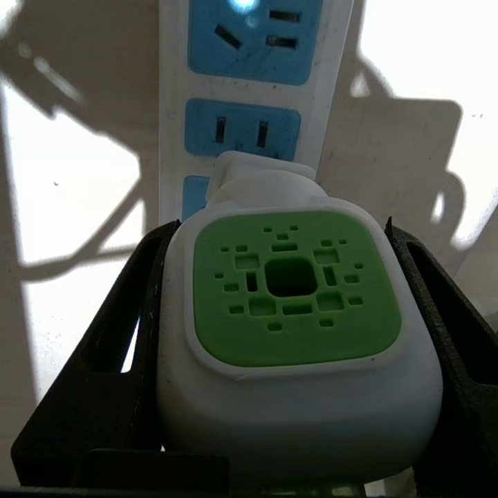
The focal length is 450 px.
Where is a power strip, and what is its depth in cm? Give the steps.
Pixel: (251, 50)
Opposite edges: (160, 111), (329, 111)
Span in the image = 329 − 160 = 169 px
True span ≈ 5.7 cm
Distance = focal length × true span ÷ span in the image = 450 × 5.7 ÷ 169 = 15.2 cm
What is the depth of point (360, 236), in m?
0.090
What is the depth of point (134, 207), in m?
0.203
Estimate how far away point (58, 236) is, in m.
0.212
